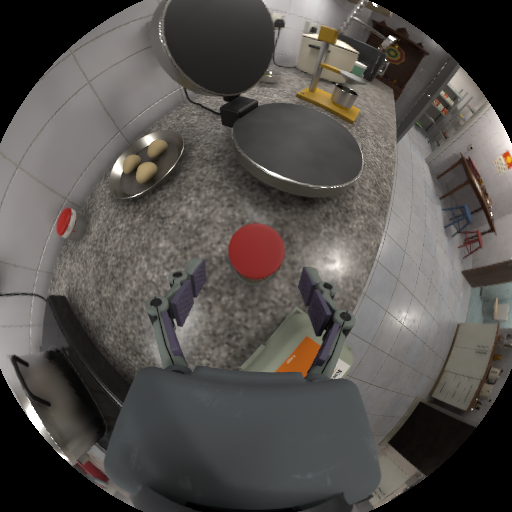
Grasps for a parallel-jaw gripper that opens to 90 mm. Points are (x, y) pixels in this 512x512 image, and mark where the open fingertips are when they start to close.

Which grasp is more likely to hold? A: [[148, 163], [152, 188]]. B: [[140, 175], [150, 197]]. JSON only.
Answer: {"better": "A", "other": "blocked"}

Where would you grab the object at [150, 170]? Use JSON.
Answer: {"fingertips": [[136, 187], [162, 164]]}

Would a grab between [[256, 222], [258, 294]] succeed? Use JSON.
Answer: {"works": true}

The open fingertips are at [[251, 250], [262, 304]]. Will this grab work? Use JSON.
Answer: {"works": false, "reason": "finger_hits_object"}

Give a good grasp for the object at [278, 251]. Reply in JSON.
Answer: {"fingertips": [[222, 250], [289, 263]]}

